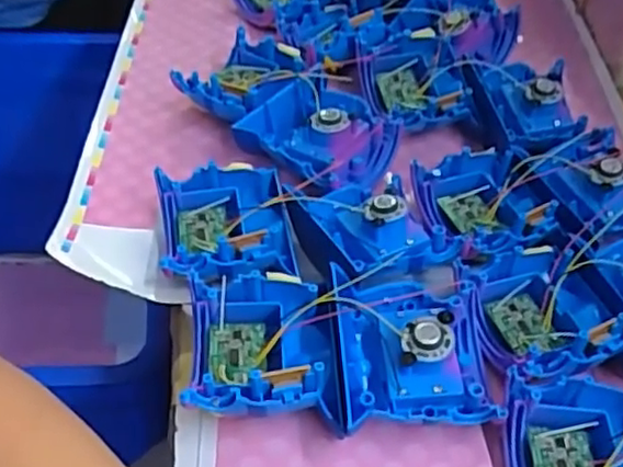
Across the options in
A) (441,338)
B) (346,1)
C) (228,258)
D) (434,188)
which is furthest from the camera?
(346,1)

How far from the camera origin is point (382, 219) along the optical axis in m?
0.43

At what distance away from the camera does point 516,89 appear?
1.843ft

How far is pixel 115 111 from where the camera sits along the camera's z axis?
556 mm

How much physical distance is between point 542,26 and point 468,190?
29.3 centimetres

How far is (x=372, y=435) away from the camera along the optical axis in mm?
368

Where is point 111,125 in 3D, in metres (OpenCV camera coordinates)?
(-0.150, -0.080, 0.539)

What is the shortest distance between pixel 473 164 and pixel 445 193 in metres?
0.03

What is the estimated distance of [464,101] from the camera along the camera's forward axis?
0.53 meters

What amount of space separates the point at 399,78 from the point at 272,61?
9.9cm

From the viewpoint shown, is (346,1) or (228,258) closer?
(228,258)

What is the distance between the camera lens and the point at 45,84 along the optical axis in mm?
865

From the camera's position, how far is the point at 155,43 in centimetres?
63.3

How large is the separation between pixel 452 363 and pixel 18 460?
0.21 m

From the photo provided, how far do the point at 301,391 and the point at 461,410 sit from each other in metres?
0.08

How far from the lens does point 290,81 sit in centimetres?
52.7

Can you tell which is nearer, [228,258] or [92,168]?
[228,258]

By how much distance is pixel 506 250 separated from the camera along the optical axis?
0.44 meters

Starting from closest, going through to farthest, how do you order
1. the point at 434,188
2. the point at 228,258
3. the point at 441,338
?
the point at 441,338
the point at 228,258
the point at 434,188

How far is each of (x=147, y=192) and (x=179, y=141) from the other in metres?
0.06

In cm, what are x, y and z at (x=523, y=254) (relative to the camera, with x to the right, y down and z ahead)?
(12.5, 1.4, 43.2)

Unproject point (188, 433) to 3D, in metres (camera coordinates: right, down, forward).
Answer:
(-0.064, 0.103, 0.363)
